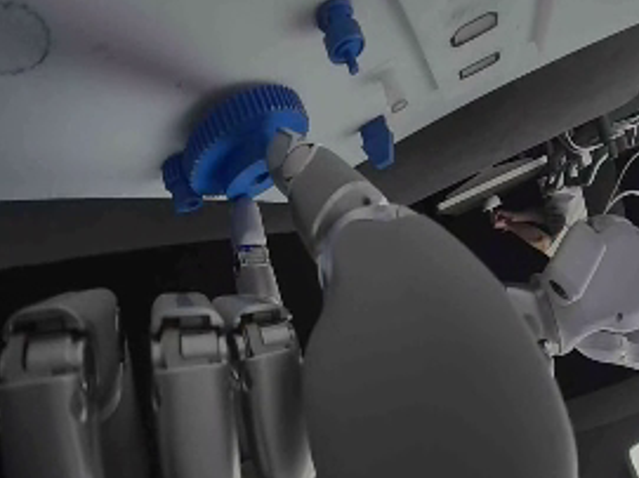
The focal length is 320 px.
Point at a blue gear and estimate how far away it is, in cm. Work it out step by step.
Position in the image: (225, 156)
Edge pixels: (201, 196), (288, 88)
Span in pixels = √((288 - 201)² + (196 - 88)²) = 139 px
Real span ≈ 5.7 cm
Distance = focal length × real span / span in pixels = 320 × 5.7 / 139 = 13.1 cm
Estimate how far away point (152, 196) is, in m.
0.166
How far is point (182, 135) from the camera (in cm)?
12.8
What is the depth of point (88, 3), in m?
0.054
